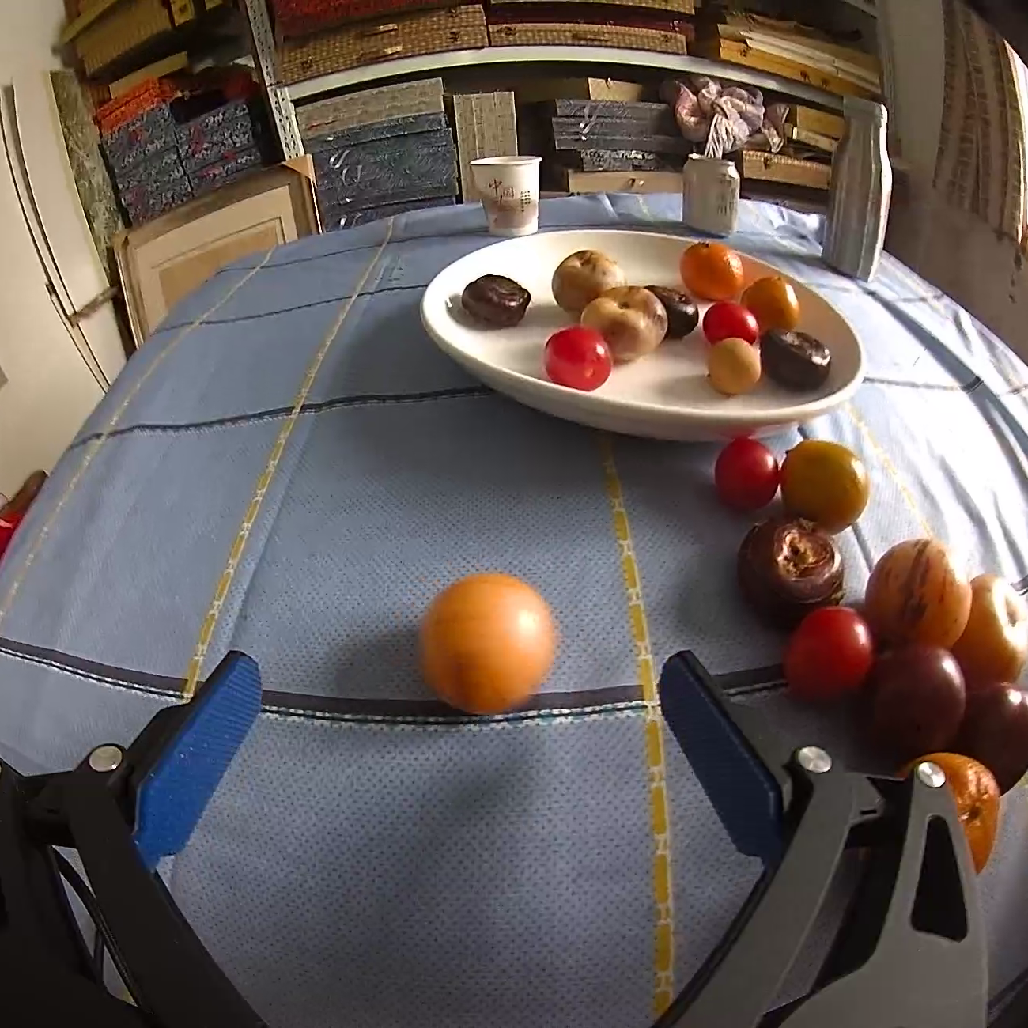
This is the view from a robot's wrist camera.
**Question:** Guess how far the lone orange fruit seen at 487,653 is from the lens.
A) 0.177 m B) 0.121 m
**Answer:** B

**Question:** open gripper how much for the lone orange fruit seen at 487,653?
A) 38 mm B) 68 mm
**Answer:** A

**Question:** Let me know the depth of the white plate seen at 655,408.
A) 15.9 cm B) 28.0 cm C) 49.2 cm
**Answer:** A

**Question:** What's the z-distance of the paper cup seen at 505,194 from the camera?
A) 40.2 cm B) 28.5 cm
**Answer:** A

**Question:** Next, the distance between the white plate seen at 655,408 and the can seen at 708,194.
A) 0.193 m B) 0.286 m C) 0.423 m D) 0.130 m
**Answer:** C

